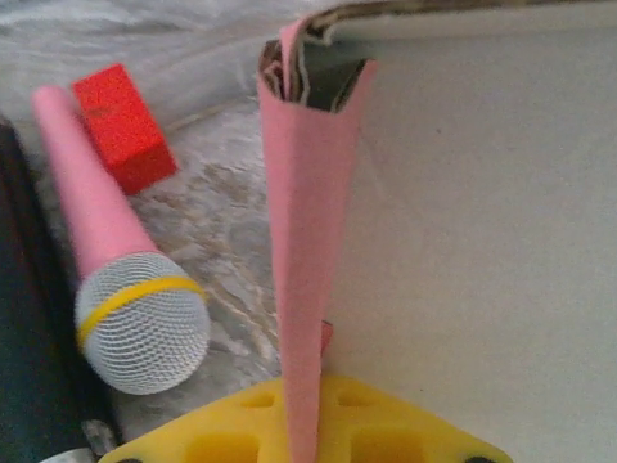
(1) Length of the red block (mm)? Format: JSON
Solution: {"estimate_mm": 65}
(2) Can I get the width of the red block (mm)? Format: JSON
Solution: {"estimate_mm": 31}
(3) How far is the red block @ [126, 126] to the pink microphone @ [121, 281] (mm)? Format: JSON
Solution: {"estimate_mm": 90}
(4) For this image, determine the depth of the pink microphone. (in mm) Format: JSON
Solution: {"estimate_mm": 190}
